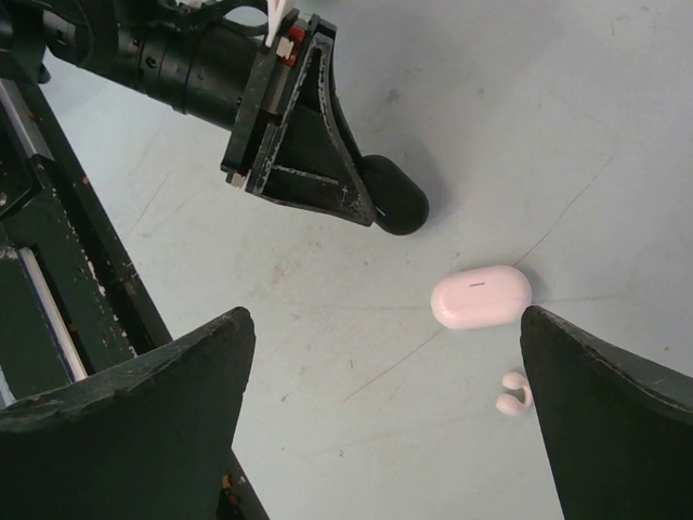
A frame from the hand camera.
- camera distance difference the spot at (318,255) vs the spot at (643,284): 8.0 centimetres
- camera-to-spot at (283,42) distance: 24.2 centimetres
- the spot at (65,416) z-depth: 7.2 centimetres
- the spot at (423,352) distance to camera: 33.0 centimetres
- farther from viewpoint the spot at (100,246) vs the spot at (524,41): the spot at (100,246)
